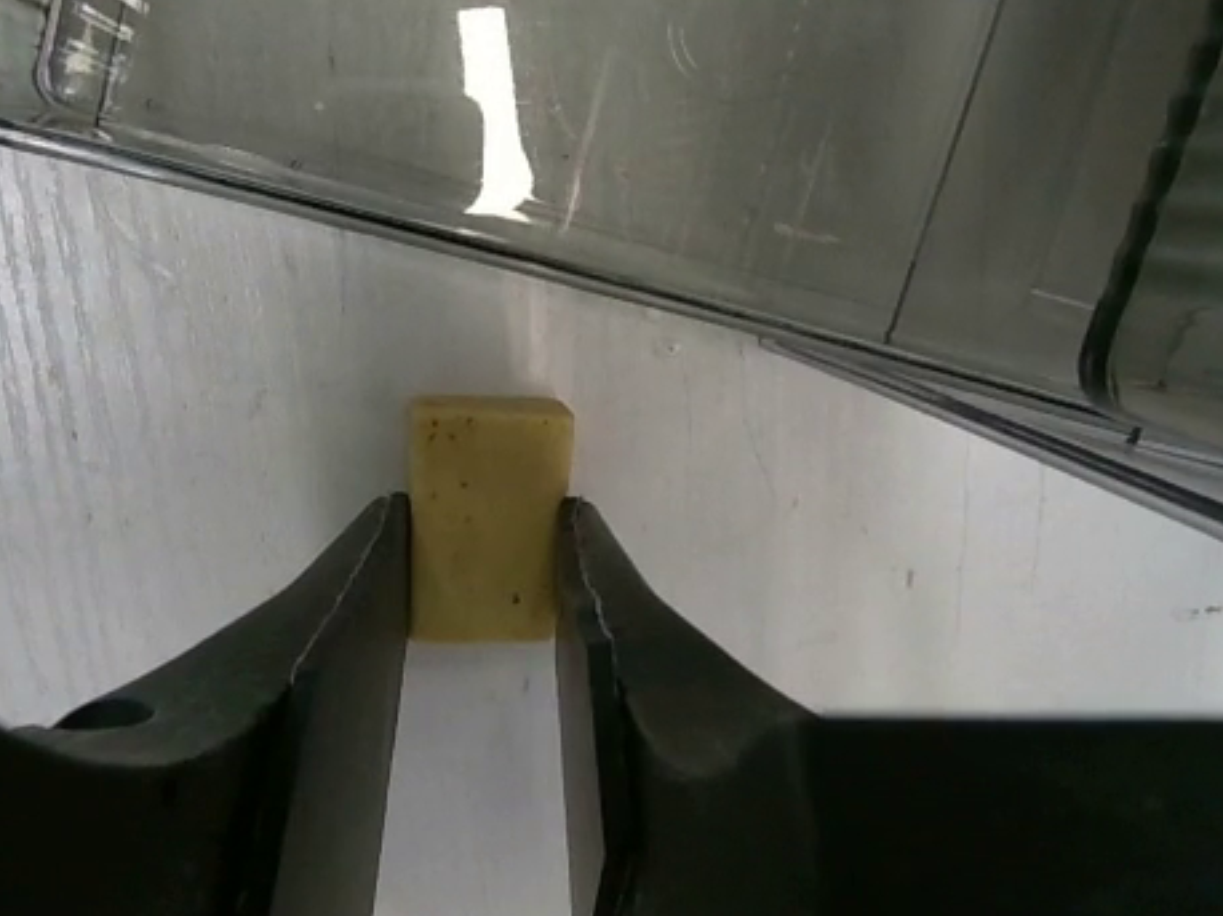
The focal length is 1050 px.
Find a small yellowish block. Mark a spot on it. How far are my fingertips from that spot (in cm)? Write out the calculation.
Where the fingertips would meet: at (482, 525), depth ≈ 14.9 cm
Small yellowish block: at (492, 514), depth ≈ 14.0 cm
Ahead = object depth - fingertip depth = 14.0 - 14.9 = -0.9 cm
Right of the fingertips ≈ 0.2 cm
Down from the fingertips ≈ -0.2 cm
Straight-line distance = sqrt(ahead^2 + right^2 + down^2) = sqrt((-0.9)^2 + 0.2^2 + (-0.2)^2) = 0.9 cm
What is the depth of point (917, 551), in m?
0.167
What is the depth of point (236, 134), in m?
0.134
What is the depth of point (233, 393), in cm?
14.2
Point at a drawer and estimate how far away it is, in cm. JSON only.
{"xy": [607, 20], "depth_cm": 14.0}
